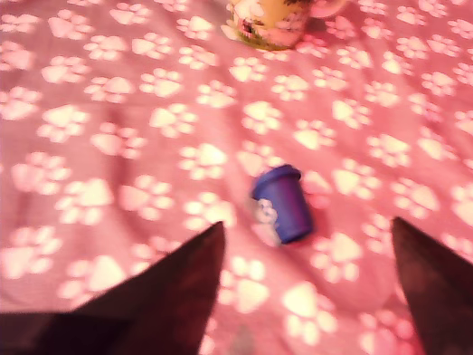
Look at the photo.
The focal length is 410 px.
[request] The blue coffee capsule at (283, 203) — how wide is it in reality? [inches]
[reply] 1.1
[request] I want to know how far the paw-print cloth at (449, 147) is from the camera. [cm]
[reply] 33.2
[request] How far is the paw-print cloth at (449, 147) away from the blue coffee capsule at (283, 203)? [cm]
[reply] 16.0
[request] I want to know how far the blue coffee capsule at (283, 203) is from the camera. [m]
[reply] 0.250
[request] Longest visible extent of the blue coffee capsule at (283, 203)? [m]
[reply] 0.047
